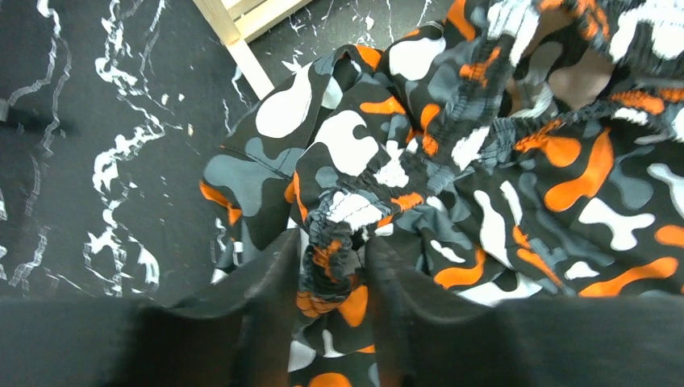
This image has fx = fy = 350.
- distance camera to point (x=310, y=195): 14 cm.
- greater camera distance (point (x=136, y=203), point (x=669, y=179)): Point (x=136, y=203).
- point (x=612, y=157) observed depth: 18 cm.
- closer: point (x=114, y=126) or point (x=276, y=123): Point (x=276, y=123).
